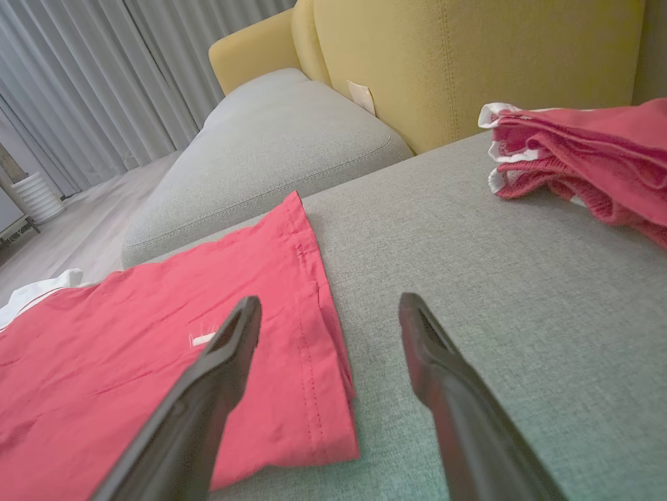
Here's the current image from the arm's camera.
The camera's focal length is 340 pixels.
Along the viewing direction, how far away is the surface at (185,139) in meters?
3.500

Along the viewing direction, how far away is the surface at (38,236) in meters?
2.507

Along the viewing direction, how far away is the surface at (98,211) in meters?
2.499

